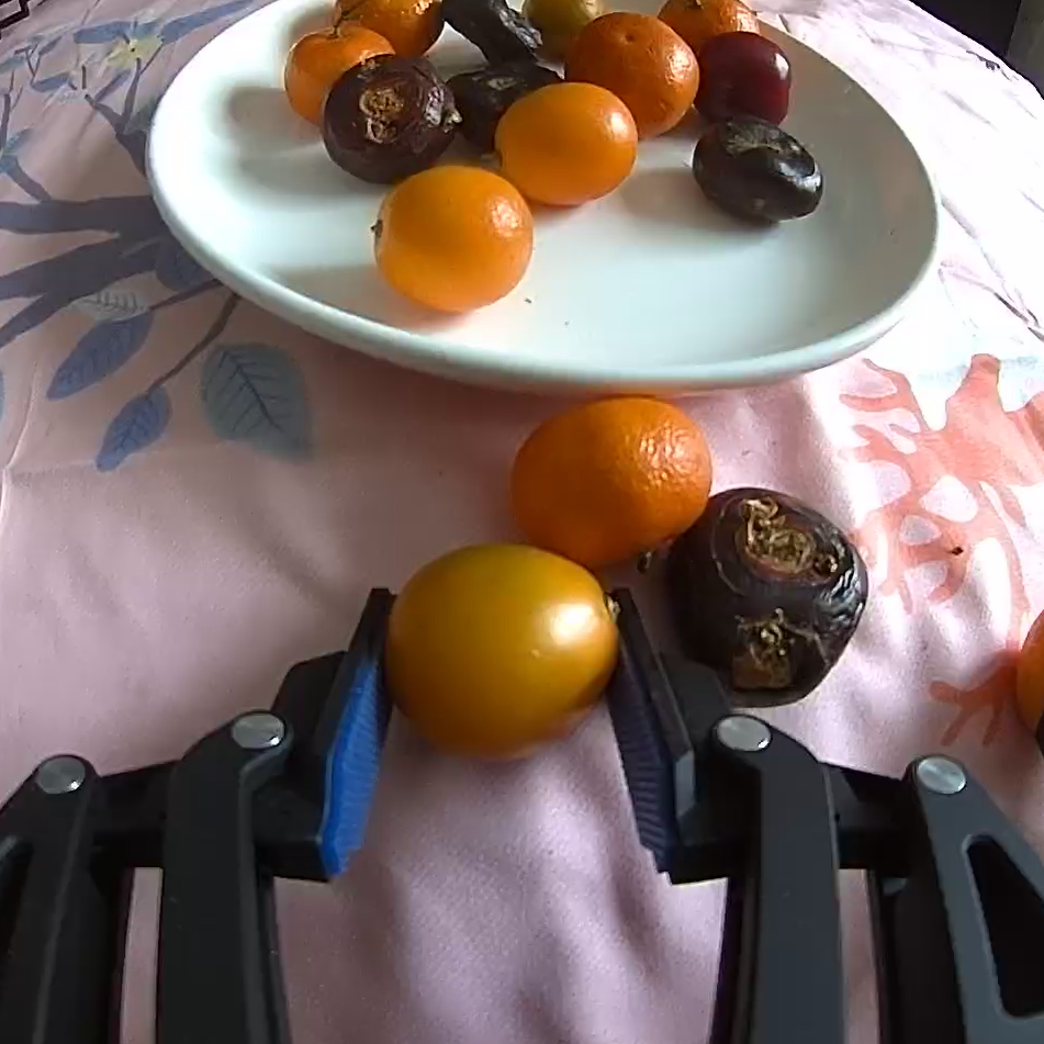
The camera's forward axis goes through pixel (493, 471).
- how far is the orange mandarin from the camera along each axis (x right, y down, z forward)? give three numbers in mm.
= (19, 8, 114)
